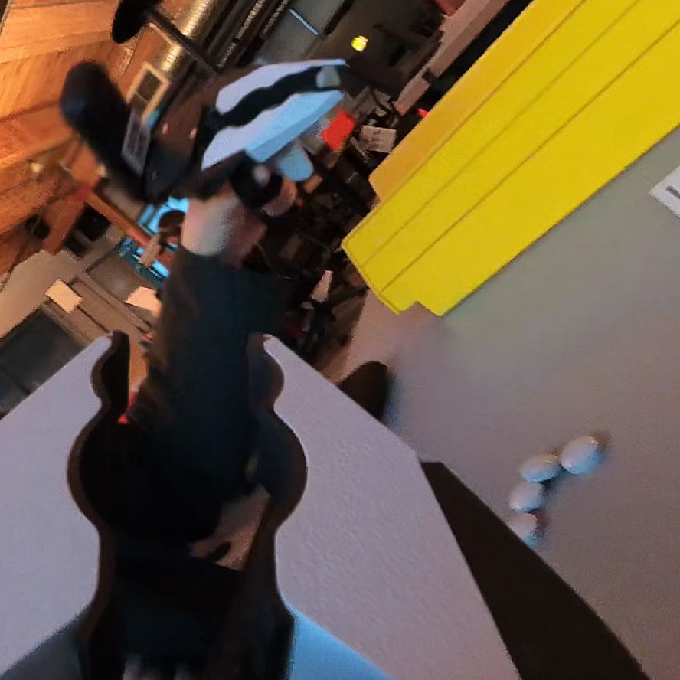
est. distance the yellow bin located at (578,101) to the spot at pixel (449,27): 195.1 cm.
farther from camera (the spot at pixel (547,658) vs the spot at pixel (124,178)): The spot at pixel (124,178).
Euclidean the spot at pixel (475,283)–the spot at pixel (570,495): 26.5 cm.
